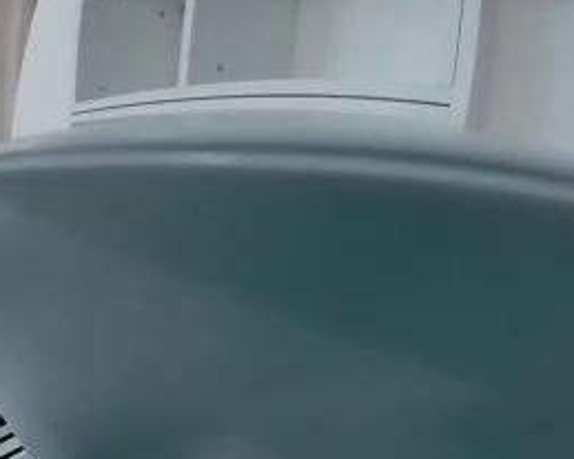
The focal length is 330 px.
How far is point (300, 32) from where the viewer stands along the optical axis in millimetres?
584

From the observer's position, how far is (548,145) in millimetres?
415

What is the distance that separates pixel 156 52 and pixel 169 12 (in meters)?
0.10

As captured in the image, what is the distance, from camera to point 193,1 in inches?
15.45

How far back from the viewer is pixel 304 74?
1.939 feet

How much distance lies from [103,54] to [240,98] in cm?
41.3

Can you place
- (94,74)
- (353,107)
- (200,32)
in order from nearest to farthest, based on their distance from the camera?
(353,107) < (200,32) < (94,74)

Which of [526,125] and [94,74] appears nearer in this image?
[526,125]

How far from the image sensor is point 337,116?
32.4 cm

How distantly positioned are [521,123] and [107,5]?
739 millimetres

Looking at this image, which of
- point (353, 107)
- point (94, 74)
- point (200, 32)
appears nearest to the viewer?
point (353, 107)

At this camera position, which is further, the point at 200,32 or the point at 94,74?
the point at 94,74

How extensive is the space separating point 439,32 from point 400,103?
0.29 meters

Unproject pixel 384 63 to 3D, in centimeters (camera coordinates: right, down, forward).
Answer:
(15.5, -26.8, 51.8)

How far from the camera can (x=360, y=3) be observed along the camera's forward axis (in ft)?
1.72

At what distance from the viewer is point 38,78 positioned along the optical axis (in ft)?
3.98

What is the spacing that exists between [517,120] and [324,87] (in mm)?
314

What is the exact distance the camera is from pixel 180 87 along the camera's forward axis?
419 millimetres

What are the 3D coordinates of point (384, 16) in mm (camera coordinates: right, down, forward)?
(157, -347, 508)

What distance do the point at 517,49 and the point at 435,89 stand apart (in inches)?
11.53

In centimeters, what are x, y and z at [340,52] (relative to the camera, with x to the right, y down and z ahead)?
(9.1, -30.2, 55.2)

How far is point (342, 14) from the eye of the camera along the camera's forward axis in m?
0.54
